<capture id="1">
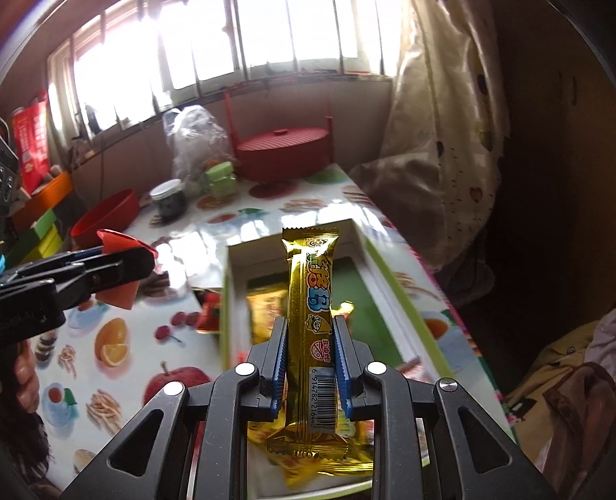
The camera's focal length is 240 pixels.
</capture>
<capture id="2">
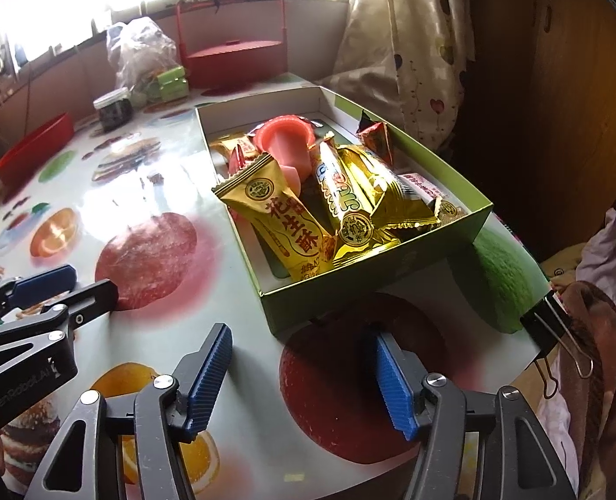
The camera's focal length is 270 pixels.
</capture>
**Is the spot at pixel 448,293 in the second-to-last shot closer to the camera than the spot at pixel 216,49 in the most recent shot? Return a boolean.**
false

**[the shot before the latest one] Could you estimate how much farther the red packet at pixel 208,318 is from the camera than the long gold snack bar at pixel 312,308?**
9 cm

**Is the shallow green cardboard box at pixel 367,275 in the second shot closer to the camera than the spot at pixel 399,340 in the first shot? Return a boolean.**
true

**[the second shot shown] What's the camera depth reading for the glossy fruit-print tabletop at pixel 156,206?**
19 cm

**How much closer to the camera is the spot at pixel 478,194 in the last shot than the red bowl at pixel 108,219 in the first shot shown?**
23 cm

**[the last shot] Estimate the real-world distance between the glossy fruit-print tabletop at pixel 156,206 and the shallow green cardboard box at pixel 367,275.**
17 cm

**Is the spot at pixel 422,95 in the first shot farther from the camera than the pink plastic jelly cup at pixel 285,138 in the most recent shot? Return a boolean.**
true

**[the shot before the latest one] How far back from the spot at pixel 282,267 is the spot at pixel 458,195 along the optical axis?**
22 cm

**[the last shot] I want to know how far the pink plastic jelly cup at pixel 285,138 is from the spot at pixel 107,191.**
19 cm

